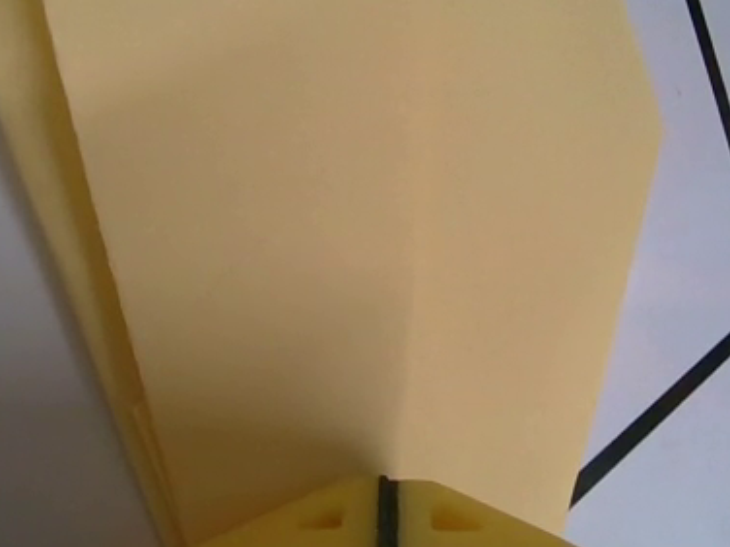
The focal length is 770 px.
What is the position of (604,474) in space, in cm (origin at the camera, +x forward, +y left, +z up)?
(12.1, -3.8, -3.1)

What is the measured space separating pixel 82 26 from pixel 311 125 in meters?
0.027

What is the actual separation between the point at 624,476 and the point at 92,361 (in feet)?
0.281

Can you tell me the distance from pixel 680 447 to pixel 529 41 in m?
0.073

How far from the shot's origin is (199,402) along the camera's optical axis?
0.271 feet

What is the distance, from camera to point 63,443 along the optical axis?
0.257ft

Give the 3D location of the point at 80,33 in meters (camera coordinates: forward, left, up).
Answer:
(0.075, 0.028, 0.024)

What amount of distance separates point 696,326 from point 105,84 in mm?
105

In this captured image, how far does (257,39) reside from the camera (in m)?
0.084

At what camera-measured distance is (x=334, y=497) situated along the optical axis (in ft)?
0.284

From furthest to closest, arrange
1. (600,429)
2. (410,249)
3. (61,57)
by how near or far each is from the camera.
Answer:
(600,429) → (410,249) → (61,57)

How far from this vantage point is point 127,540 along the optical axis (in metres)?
0.082

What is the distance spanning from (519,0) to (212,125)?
51 millimetres

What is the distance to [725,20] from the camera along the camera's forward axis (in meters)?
0.137

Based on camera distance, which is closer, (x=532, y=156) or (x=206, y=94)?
(x=206, y=94)

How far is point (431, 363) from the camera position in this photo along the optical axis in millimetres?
99

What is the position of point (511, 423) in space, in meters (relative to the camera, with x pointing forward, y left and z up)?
(0.108, -0.021, -0.021)

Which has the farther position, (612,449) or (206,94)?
(612,449)

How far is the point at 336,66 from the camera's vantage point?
0.296 feet

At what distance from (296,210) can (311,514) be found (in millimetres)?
33

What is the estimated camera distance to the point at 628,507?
0.407 feet

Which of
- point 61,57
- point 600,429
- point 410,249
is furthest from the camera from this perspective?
point 600,429

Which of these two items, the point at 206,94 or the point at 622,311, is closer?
the point at 206,94
